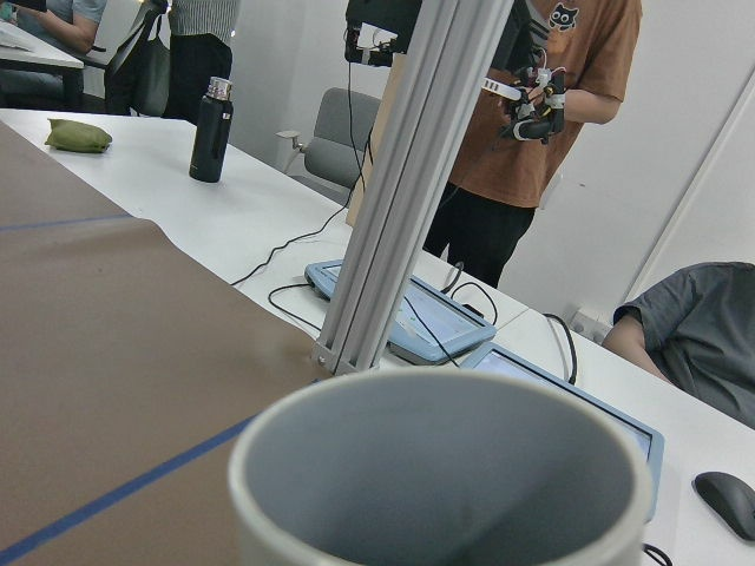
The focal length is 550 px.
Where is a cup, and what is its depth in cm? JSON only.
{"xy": [418, 466], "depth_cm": 15.2}
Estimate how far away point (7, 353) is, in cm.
45.7
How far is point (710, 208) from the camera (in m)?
2.011
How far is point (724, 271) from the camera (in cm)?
128.4
